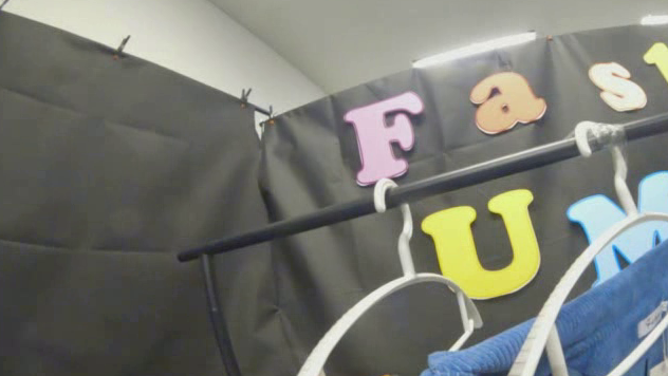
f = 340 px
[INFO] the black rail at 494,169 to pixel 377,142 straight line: 35.9 inches
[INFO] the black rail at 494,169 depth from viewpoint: 9.6 inches
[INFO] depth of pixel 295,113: 54.1 inches
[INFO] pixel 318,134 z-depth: 50.0 inches
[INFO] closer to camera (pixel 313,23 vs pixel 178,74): Pixel 178,74
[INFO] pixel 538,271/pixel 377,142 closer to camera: Pixel 538,271
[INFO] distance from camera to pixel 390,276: 36.3 inches
